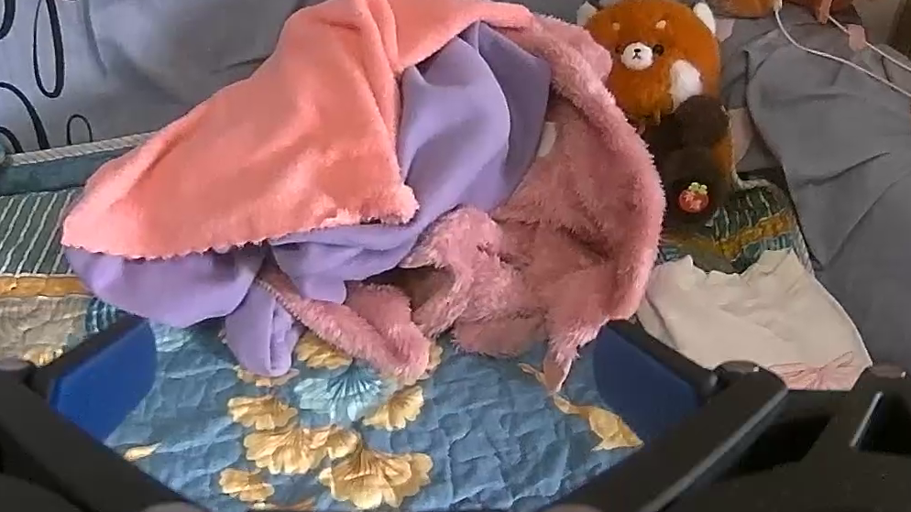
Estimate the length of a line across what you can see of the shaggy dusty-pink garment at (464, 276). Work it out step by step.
True span ≈ 23.6 cm
Edge pixels: (374, 365), (624, 119)
Span in pixels = √((624 - 374)² + (365 - 119)²) = 351 px
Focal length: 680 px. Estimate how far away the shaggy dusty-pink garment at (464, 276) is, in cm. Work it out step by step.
Depth = focal length × true span / span in pixels = 680 × 23.6 / 351 = 45.7 cm
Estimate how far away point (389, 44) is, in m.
0.48
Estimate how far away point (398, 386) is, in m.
0.43
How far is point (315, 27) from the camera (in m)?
0.52
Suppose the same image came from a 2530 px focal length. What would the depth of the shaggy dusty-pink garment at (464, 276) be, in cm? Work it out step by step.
Depth = focal length × true span / span in pixels = 2530 × 23.6 / 351 = 170.1 cm
